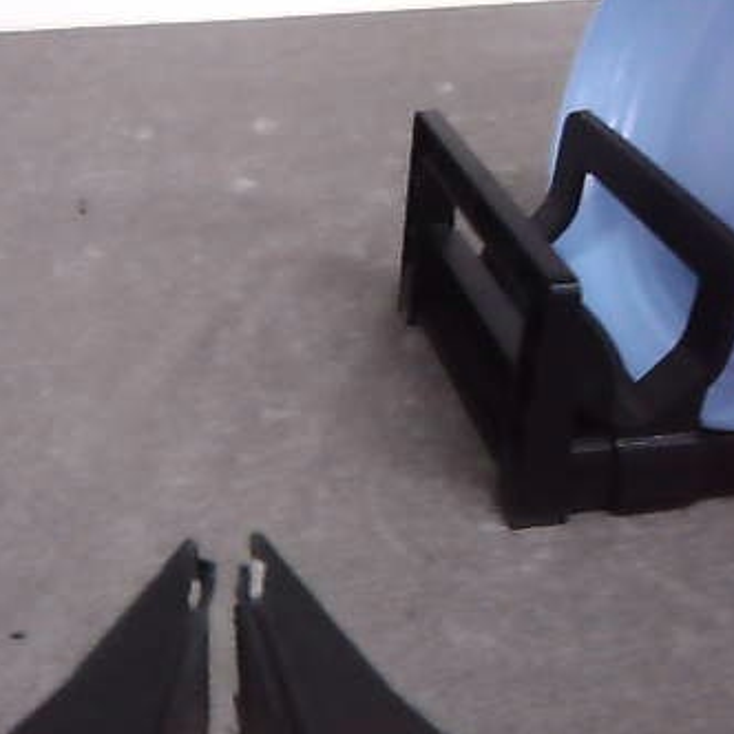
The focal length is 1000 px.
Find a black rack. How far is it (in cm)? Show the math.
Pixel: (584, 438)
Opposite edges: (625, 140), (669, 506)
Apparent size = √((669 - 625)² + (506 - 140)²) = 369 px
Real size ≈ 11.1 cm
Distance from the camera = focal length · real size / apparent size = 1000 · 11.1 / 369 = 30.1 cm
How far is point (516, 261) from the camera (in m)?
0.266
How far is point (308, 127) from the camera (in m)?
0.538
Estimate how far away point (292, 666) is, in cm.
9.2
